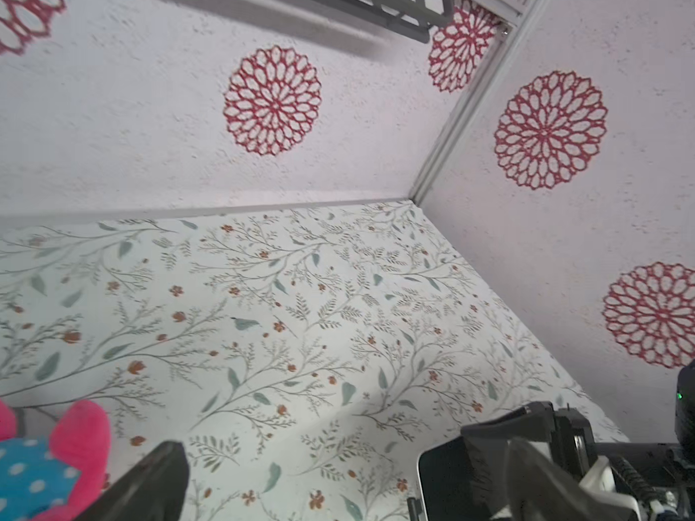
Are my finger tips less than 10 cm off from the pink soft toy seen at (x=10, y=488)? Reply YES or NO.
NO
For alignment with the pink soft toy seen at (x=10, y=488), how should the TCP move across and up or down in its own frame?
left: 22.9 cm, then down: 13.8 cm
